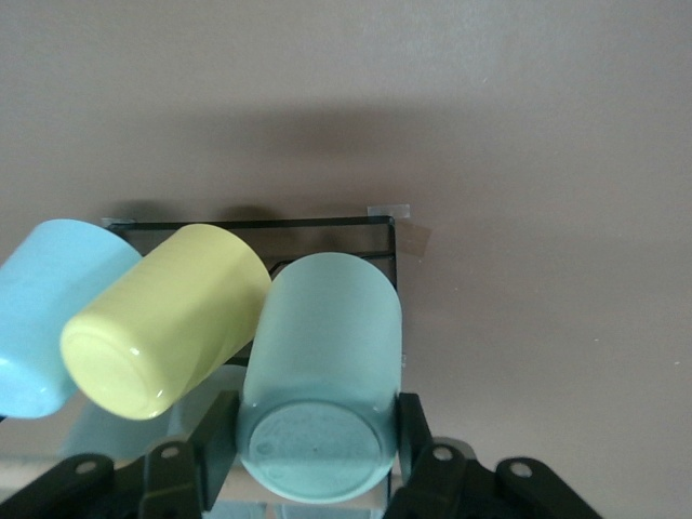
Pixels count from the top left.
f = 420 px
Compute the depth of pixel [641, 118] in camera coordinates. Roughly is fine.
Pixel [641, 118] is at a depth of 26 centimetres.
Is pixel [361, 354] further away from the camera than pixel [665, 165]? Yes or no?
No.
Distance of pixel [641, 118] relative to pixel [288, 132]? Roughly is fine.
A straight line from pixel [288, 132] to pixel [641, 118] would be 23 centimetres long.
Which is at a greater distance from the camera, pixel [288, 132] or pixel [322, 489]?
Of pixel [288, 132] and pixel [322, 489], the one farther from the camera is pixel [288, 132].
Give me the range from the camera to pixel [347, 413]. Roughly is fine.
The picture puts pixel [347, 413] at a depth of 13 centimetres.
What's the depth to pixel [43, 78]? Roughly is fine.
The picture puts pixel [43, 78] at a depth of 29 centimetres.
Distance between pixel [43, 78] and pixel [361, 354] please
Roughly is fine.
The actual distance between pixel [43, 78] and pixel [361, 354] is close to 30 centimetres.
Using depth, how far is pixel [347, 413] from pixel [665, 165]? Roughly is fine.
The 3D distance between pixel [347, 413] and pixel [665, 165] comes to 27 centimetres.
